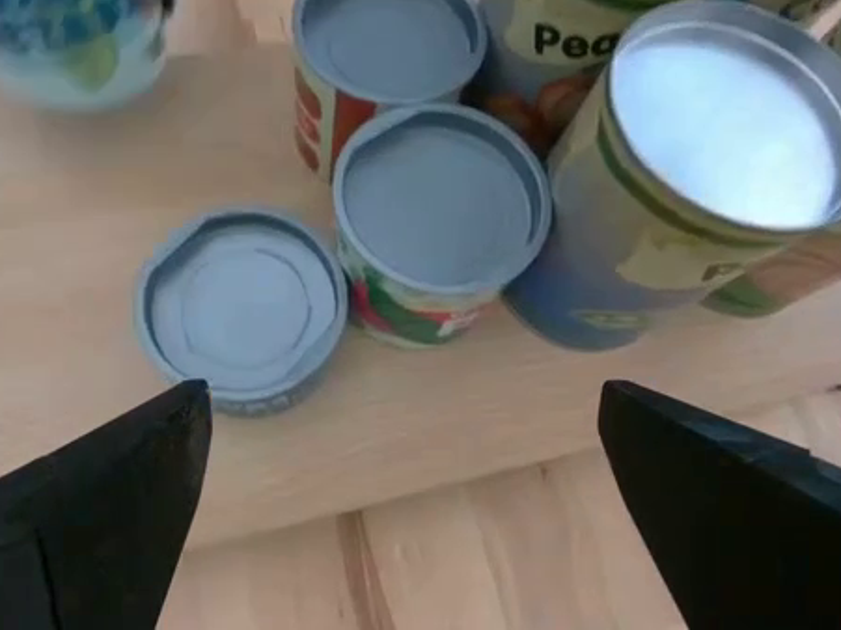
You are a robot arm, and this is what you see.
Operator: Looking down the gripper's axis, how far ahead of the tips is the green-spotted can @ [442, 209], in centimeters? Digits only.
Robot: 8.6
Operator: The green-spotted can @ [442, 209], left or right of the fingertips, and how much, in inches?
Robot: right 0.6
